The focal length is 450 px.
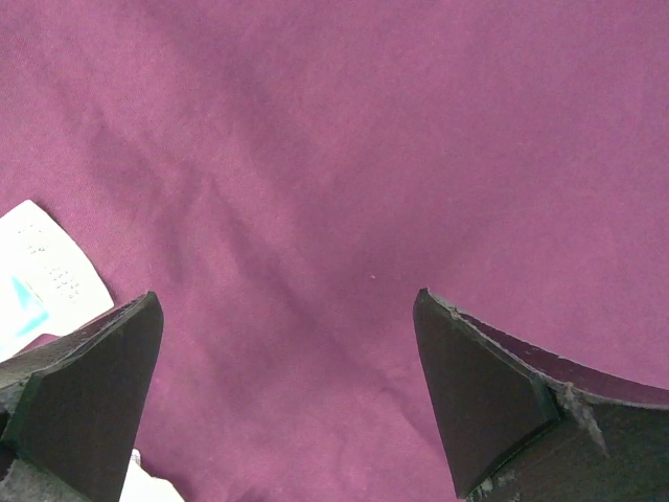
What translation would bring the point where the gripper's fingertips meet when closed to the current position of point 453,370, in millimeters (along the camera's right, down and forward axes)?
(46, 13, -31)

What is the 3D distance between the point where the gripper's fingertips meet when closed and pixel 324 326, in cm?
8.4

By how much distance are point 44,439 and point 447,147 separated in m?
0.21

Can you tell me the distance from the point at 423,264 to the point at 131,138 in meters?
0.16

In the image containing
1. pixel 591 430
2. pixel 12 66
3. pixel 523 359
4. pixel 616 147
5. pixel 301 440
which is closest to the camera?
pixel 591 430

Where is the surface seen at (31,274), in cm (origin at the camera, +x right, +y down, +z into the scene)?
(-13.2, 1.0, 18.5)

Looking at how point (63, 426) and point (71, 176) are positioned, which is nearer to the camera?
point (63, 426)

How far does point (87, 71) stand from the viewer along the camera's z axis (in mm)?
185

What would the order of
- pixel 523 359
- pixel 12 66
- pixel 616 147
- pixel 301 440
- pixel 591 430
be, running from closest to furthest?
pixel 591 430 → pixel 523 359 → pixel 12 66 → pixel 301 440 → pixel 616 147

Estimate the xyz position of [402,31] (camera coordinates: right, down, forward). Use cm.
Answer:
(3.3, -10.7, 22.4)

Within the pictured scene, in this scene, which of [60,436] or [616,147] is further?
[616,147]

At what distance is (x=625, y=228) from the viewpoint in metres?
0.28

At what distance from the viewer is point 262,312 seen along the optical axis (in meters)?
0.22

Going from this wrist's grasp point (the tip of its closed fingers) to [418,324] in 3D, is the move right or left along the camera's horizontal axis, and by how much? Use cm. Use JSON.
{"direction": "right", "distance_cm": 4.3}

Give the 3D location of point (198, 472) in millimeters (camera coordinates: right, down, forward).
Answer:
(-68, 111, 219)

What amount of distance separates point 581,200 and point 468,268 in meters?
0.08

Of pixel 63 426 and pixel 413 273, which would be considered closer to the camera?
pixel 63 426

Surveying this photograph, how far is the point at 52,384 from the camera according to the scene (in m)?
0.08

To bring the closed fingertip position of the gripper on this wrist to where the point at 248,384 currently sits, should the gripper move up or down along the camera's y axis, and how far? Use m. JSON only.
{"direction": "down", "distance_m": 0.049}

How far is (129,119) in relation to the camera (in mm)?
192

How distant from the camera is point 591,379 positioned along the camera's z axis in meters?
0.08

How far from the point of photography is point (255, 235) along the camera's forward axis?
0.702 feet

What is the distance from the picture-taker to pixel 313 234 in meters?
0.22

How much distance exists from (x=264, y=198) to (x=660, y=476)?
0.587 feet

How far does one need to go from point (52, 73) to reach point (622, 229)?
307mm

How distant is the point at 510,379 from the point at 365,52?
0.18 metres

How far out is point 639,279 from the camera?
0.932 feet
